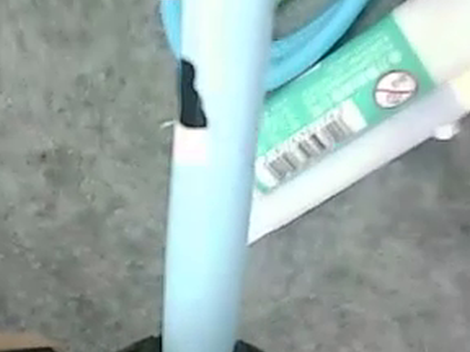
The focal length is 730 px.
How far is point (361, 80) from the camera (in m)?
0.165
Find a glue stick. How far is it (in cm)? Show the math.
Location: (465, 15)
Opposite edges: (345, 46), (392, 115)
Size in pixels = sqrt((392 - 345)^2 + (115 - 46)^2) = 83 px
Physical size ≈ 1.9 cm
Depth = focal length * physical size / size in pixels = 730 * 1.9 / 83 = 16.7 cm
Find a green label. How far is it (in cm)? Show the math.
Location: (356, 88)
Opposite edges: (306, 71), (349, 139)
Size in pixels = sqrt((349 - 306)^2 + (139 - 71)^2) = 80 px
Physical size ≈ 1.9 cm
Depth = focal length * physical size / size in pixels = 730 * 1.9 / 80 = 17.3 cm
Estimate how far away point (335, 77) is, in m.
0.166
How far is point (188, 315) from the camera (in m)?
0.121
